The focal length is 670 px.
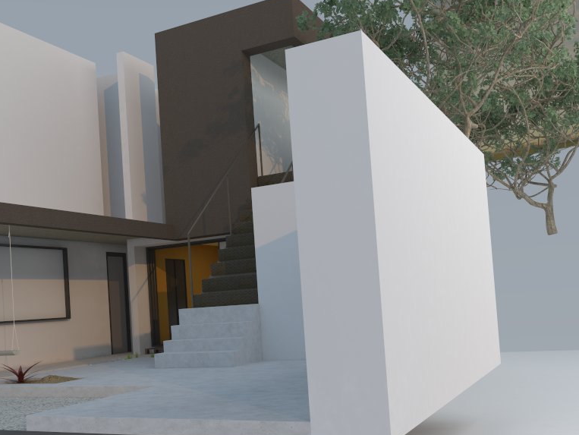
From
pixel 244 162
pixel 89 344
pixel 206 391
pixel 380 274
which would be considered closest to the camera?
pixel 380 274

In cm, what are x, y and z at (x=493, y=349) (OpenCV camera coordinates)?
(217, 140, 710)

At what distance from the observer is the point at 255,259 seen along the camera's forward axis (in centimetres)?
946

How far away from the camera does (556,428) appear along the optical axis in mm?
6843

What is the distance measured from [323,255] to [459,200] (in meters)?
2.63

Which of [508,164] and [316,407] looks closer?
[316,407]

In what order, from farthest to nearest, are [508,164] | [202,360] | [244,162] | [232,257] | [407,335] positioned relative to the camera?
[508,164] → [244,162] → [232,257] → [202,360] → [407,335]

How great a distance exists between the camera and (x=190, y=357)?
8.10 meters

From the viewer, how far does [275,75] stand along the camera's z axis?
12.7 meters

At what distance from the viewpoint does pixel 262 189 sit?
8727mm

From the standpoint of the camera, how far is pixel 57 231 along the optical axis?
427 inches

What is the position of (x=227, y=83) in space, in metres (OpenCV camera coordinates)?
(-1.06, -2.28, 11.62)

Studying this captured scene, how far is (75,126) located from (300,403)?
961 cm

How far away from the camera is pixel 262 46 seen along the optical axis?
1146 cm

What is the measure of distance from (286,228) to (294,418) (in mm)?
4625

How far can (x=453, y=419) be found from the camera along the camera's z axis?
7664 mm

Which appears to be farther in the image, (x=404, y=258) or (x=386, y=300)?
(x=404, y=258)

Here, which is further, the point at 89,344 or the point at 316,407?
the point at 89,344

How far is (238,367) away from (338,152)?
14.3 feet

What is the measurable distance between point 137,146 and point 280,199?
214 inches

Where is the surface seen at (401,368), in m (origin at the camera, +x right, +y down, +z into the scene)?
(0.67, 0.91, 3.98)

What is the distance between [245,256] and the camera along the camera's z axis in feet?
32.2

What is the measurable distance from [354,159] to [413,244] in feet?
3.03
